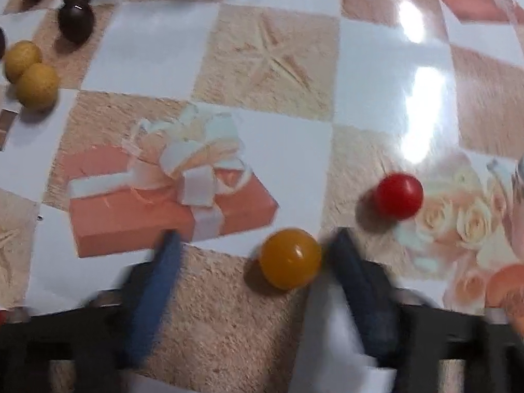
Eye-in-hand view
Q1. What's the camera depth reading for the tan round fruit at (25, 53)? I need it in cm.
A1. 14.0

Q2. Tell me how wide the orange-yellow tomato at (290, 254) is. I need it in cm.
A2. 2.3

